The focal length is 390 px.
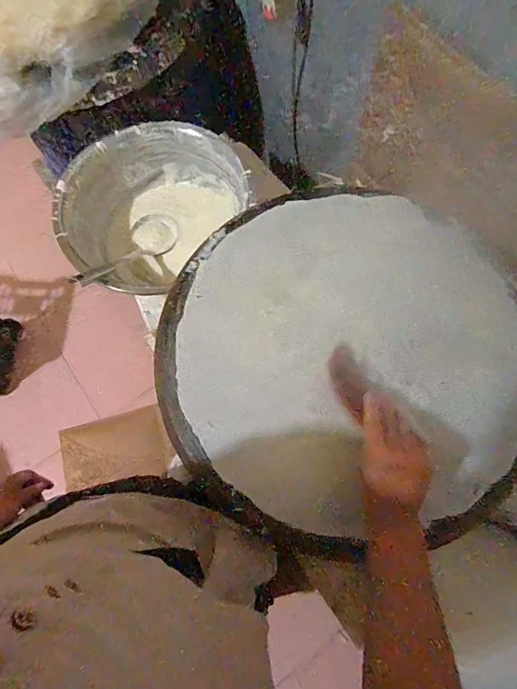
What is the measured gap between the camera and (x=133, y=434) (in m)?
1.354

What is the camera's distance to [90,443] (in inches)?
53.46

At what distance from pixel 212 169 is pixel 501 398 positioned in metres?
0.790

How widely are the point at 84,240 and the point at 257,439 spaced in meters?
0.676

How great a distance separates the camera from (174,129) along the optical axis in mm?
902

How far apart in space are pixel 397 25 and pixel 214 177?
18.71 inches

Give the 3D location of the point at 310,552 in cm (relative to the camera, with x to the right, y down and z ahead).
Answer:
(6.3, 25.0, 45.7)

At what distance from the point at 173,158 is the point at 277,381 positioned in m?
0.690

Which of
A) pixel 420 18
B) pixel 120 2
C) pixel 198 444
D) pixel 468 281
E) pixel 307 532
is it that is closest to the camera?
pixel 307 532

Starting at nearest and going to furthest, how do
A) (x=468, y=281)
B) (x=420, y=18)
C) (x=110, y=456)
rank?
(x=468, y=281), (x=420, y=18), (x=110, y=456)

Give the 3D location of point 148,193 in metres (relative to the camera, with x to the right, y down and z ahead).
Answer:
(-0.276, -0.377, 0.995)

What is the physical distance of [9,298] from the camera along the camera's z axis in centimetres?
154.3

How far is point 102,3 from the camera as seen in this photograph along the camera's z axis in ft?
2.728

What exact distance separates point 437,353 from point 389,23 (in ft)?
2.280

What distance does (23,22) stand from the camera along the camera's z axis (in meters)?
0.804

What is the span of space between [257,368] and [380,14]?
0.767 meters

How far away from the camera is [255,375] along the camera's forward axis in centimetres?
54.4

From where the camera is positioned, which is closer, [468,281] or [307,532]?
[307,532]

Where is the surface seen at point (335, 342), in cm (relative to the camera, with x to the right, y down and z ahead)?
(10.7, -0.3, 53.6)

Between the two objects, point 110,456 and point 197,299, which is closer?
point 197,299

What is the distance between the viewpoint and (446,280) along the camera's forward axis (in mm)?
574

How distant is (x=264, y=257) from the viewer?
596 millimetres

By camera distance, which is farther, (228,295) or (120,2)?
(120,2)
